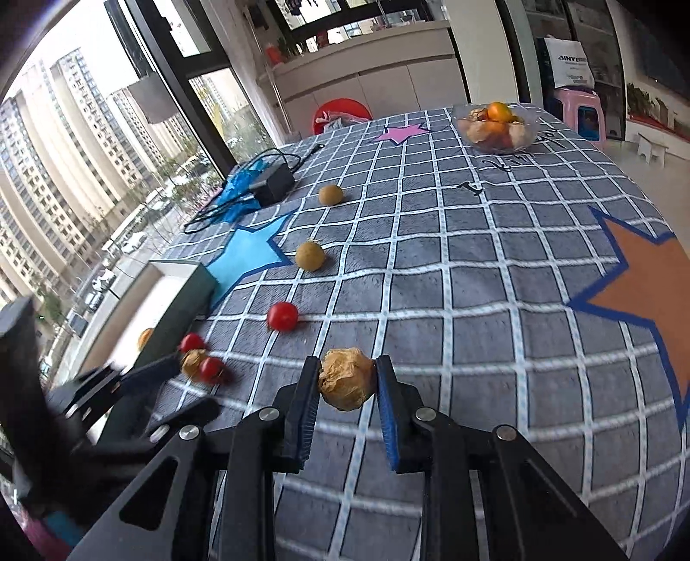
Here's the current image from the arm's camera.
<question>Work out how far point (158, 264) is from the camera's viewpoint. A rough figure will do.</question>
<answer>Roughly 35 centimetres from the viewpoint.</answer>
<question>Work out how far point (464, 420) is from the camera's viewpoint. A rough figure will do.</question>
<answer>Roughly 12 centimetres from the viewpoint.</answer>
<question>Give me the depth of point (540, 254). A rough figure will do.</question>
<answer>16 centimetres.</answer>
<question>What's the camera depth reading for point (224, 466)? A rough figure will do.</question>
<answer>Maybe 6 centimetres.</answer>
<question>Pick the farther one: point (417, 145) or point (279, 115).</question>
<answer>point (279, 115)</answer>
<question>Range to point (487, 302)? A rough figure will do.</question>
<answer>Approximately 15 centimetres.</answer>
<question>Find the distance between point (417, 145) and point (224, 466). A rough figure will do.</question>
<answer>I get 42 centimetres.</answer>
